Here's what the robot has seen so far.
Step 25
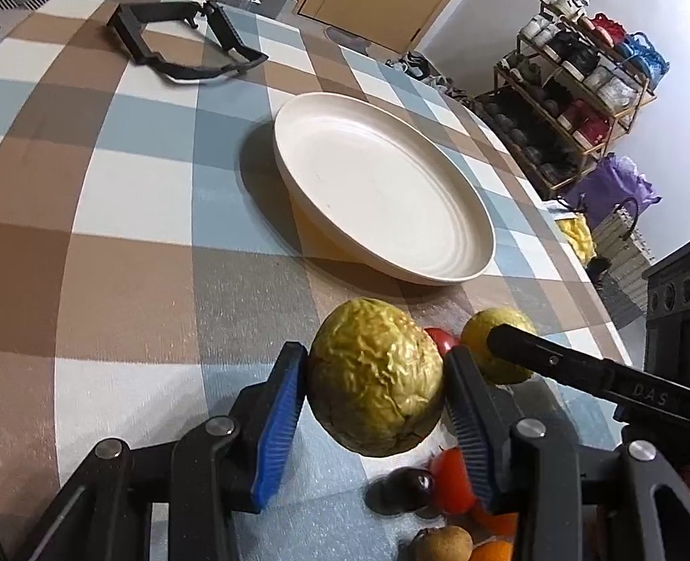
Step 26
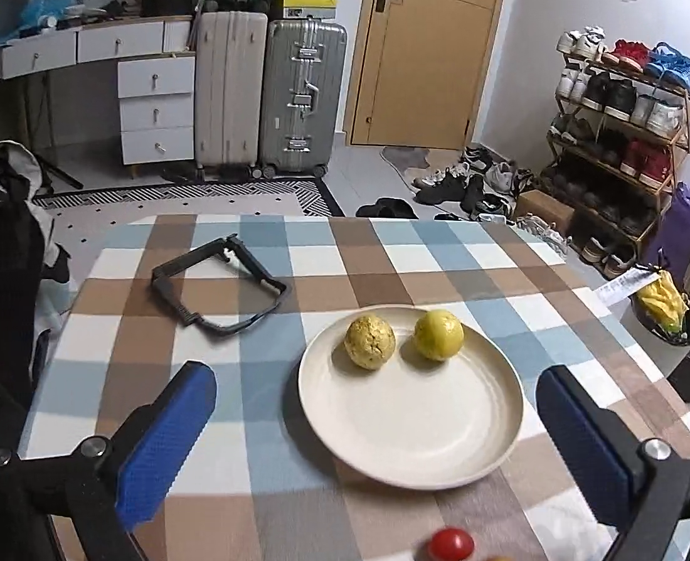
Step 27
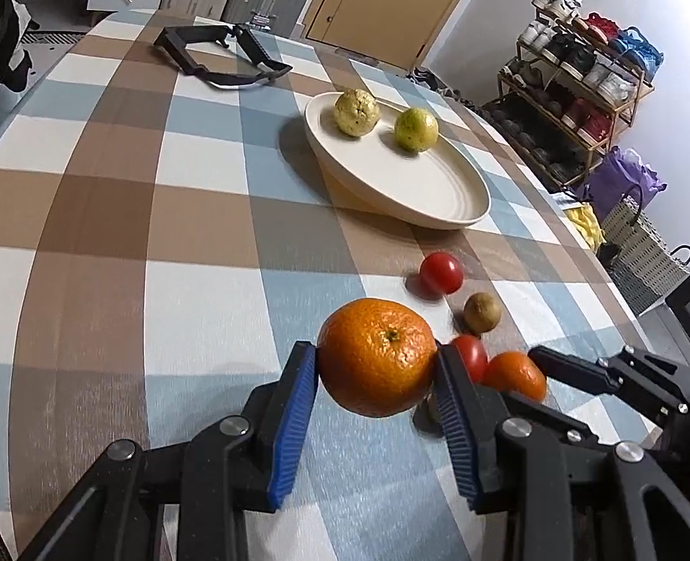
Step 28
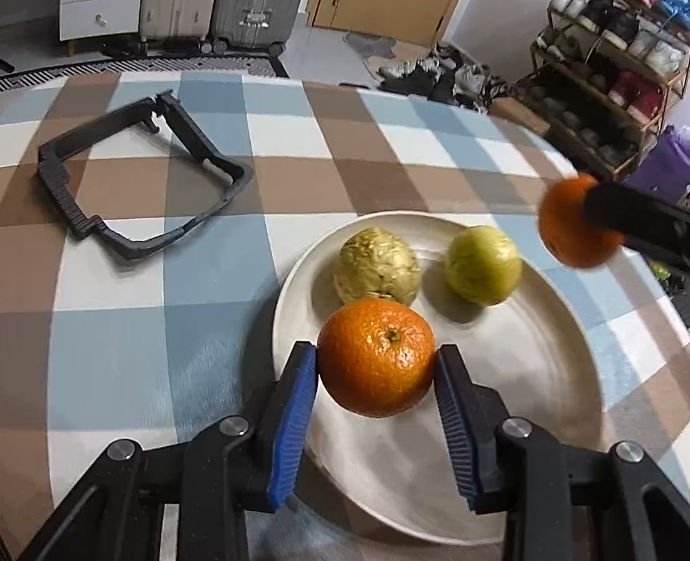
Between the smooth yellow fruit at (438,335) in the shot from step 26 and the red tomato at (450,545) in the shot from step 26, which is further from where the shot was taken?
the smooth yellow fruit

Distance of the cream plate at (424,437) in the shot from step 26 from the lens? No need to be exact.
12 inches

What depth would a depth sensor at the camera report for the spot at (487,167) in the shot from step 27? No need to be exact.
20 inches

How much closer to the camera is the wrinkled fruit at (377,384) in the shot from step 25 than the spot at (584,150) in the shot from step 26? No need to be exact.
52 inches

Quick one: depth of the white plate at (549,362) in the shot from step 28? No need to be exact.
9 inches

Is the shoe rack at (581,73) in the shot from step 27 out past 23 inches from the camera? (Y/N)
Y

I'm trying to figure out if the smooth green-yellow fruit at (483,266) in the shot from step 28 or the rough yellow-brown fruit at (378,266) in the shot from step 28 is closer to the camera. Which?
the rough yellow-brown fruit

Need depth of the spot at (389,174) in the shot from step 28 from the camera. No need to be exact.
13 inches

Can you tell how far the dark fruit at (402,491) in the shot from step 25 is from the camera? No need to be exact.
6 inches

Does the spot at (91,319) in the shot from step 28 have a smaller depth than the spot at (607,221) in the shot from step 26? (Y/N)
Y

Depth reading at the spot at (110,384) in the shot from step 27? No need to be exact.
6 inches

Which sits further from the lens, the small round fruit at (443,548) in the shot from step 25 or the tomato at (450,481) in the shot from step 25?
the tomato

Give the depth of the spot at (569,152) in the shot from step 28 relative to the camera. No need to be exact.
55 inches

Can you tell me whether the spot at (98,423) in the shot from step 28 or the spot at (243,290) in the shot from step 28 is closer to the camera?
the spot at (98,423) in the shot from step 28

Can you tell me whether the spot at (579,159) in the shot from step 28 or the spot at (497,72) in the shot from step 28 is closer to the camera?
the spot at (579,159) in the shot from step 28

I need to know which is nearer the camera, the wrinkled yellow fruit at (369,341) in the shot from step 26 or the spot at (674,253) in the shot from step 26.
the wrinkled yellow fruit at (369,341) in the shot from step 26

